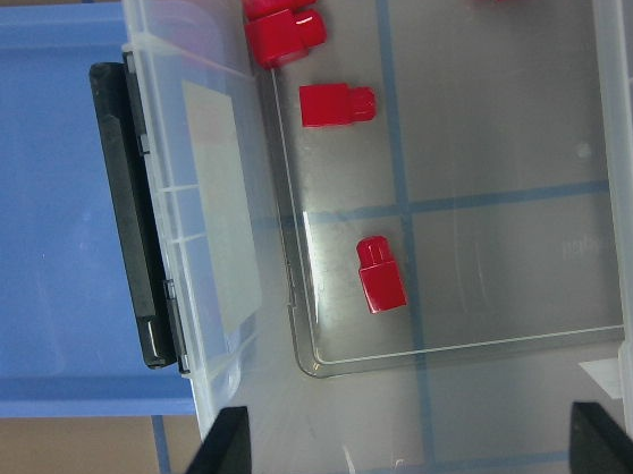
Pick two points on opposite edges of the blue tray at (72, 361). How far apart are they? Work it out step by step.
Real size ≈ 33.6 cm
Edge pixels: (90, 5), (97, 414)
Apparent size = √((97 - 90)² + (414 - 5)²) = 409 px
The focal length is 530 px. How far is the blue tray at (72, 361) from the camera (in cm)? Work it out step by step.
Depth = focal length · real size / apparent size = 530 · 33.6 / 409 = 43.5 cm
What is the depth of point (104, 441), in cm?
47.0
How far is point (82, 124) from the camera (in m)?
0.439
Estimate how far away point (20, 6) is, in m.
0.427
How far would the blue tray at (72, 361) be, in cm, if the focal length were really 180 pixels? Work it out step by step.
Depth = focal length · real size / apparent size = 180 · 33.6 / 409 = 14.8 cm
